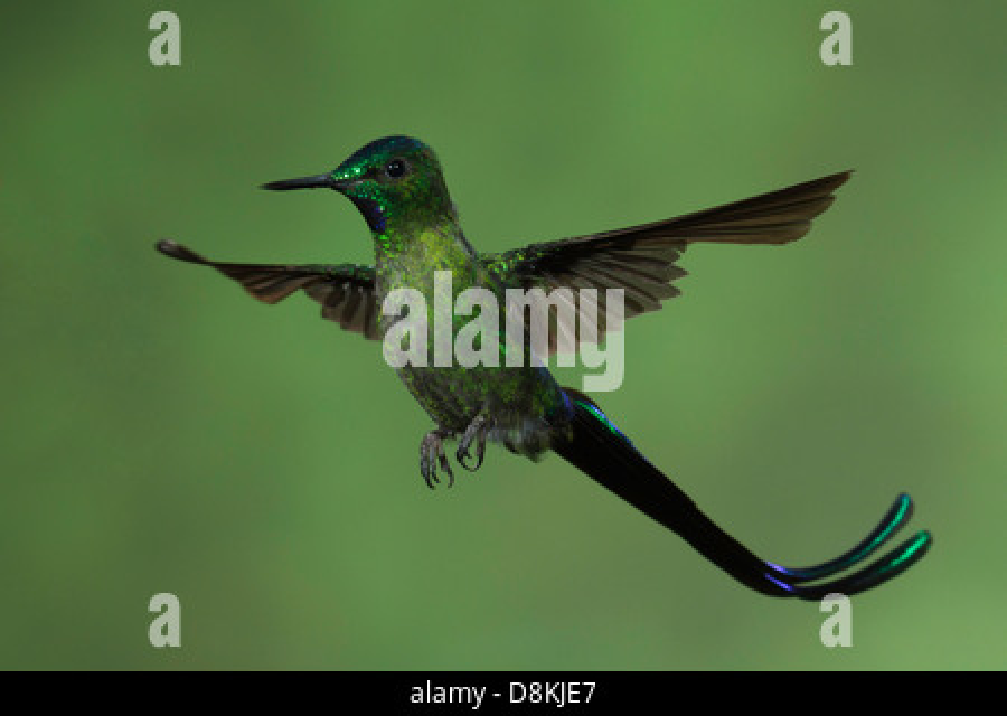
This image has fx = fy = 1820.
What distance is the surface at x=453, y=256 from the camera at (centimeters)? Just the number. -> 33.1
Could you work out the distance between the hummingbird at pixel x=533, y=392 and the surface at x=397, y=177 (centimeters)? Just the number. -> 5.3
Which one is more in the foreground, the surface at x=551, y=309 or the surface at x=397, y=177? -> surface at x=397, y=177
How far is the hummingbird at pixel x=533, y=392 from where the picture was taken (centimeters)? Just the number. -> 34.6
